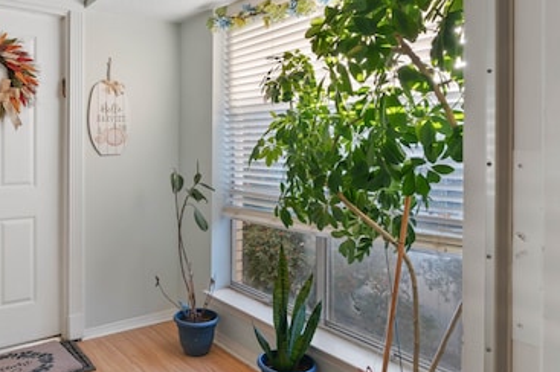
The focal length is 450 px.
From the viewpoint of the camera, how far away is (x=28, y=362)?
96.6 inches

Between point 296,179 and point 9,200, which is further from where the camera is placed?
point 9,200

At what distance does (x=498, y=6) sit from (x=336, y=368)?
5.79ft

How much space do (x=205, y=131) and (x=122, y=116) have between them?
571 millimetres

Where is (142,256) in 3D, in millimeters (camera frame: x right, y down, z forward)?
(-959, 489, 3058)

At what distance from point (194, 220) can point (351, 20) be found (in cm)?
215

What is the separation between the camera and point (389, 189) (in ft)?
4.65

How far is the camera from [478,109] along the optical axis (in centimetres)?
87

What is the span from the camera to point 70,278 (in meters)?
2.74

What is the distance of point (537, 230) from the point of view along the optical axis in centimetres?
83

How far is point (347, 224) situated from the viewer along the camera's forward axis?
1624mm

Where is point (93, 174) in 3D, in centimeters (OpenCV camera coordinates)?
(-122, -7, 280)

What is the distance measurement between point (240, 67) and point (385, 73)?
164cm

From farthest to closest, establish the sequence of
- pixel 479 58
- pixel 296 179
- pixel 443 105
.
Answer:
pixel 296 179
pixel 443 105
pixel 479 58

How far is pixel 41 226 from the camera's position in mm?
2662

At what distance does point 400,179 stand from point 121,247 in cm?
221

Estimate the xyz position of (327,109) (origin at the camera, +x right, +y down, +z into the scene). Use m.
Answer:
(0.16, -0.28, 1.62)

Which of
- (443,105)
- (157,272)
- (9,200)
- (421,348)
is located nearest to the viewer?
(443,105)

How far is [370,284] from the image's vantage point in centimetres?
221

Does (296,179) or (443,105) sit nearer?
(443,105)

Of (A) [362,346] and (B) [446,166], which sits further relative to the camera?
(A) [362,346]

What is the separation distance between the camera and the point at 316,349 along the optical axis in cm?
227

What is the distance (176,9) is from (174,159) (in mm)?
1045
